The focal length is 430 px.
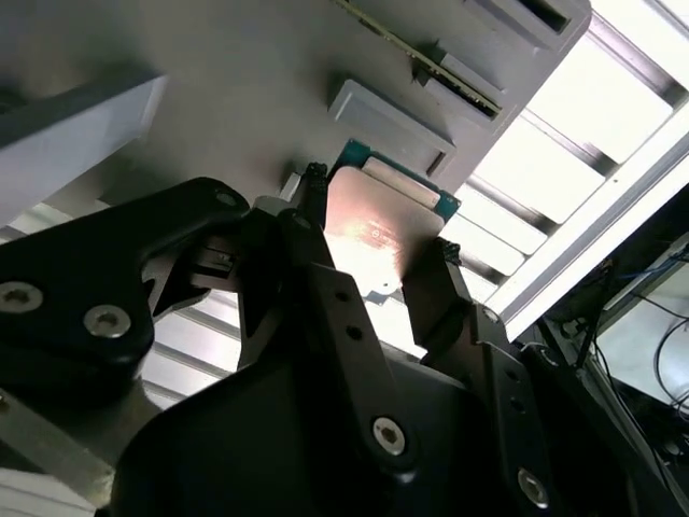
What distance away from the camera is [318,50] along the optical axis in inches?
7.02

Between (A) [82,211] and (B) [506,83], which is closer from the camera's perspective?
(B) [506,83]

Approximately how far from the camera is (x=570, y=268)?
0.792 ft

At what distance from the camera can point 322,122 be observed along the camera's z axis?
19.4 centimetres

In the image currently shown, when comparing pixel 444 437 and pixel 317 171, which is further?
pixel 317 171

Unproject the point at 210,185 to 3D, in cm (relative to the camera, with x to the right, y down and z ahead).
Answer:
(-3.3, -1.8, 10.8)

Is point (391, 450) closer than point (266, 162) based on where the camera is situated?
Yes

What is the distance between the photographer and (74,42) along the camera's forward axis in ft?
0.587

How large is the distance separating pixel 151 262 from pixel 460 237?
18.2 cm

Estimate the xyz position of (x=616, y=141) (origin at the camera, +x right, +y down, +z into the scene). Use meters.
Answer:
(0.131, -0.055, 0.203)

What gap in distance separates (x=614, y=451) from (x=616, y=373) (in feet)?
4.812

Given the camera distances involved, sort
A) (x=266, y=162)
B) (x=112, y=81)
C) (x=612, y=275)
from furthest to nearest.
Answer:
(x=612, y=275) > (x=266, y=162) > (x=112, y=81)

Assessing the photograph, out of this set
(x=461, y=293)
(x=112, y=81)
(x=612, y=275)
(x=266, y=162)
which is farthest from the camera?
(x=612, y=275)

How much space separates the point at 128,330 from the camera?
6.5 cm

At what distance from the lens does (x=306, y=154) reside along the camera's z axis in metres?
0.202

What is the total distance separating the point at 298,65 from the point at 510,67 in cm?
9.0

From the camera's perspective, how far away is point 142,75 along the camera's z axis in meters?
0.178

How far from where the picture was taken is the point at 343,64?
7.12 inches

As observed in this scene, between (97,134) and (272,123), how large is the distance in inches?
2.86

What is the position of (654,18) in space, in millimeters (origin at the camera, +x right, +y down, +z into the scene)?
(129, -98, 175)

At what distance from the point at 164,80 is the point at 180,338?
16.2cm

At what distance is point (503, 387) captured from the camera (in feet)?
0.284

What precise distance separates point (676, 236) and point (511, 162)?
3.675 ft
